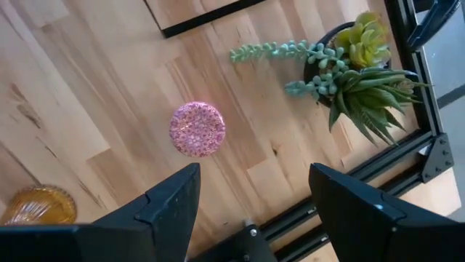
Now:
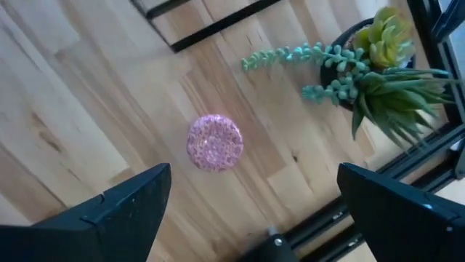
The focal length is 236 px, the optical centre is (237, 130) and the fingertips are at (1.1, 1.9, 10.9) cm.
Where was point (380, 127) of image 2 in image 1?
[355, 122]
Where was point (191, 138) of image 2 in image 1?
[174, 122]
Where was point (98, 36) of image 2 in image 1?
[89, 13]
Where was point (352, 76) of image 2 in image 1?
[332, 73]
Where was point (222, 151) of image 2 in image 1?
[204, 137]
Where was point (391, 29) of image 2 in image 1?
[370, 32]
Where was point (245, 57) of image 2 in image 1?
[233, 49]
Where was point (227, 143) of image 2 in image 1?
[210, 129]
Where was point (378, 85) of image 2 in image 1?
[355, 82]
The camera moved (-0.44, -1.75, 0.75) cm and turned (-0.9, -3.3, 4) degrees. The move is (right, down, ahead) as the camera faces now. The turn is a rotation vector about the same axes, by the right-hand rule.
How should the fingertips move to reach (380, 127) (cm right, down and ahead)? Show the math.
In image 1: (355, 122)
Lens distortion: small
Corrected for the turn = (355, 122) rotated by (0.9, 3.3, -4) degrees = (372, 109)
Parallax in y = 109 - 127 = -18 px
Pixels from centre = 109 - 130 = -21 px
Depth = (focal length * move down - pixels from centre * move ahead) / parallax = (236 * (-1.75) - (-21) * 0.75) / (-18) = (-413 - (-15.75)) / (-18) = -397.25 / (-18) = 22.1 cm
Right of the camera = (x - centre x) * depth / focal length = (380 - 237) * 22.1 / 236 = 13.4 cm
Down from the camera = (y - centre y) * depth / focal length = (127 - 130) * 22.1 / 236 = -0.3 cm
Offset = (right, down, depth) - fingertips = (13.4, -0.3, 22.1) - (1.1, 1.9, 10.9) = (12.3, -2.2, 11.2) cm
Between the fingers? no
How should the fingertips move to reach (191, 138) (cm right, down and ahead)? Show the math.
In image 1: (174, 122)
Lens distortion: small
Corrected for the turn = (174, 122) rotated by (0.9, 3.3, -4) degrees = (188, 122)
Parallax in y = 122 - 138 = -16 px
Pixels from centre = 122 - 130 = -8 px
Depth = (focal length * move down - pixels from centre * move ahead) / parallax = (236 * (-1.75) - (-8) * 0.75) / (-16) = (-413 - (-6)) / (-16) = -407 / (-16) = 25.4 cm
Right of the camera = (x - centre x) * depth / focal length = (191 - 237) * 25.4 / 236 = -5.0 cm
Down from the camera = (y - centre y) * depth / focal length = (138 - 130) * 25.4 / 236 = 0.9 cm
Offset = (right, down, depth) - fingertips = (-5.0, 0.9, 25.4) - (1.1, 1.9, 10.9) = (-6.1, -1.0, 14.5) cm
Between the fingers? no
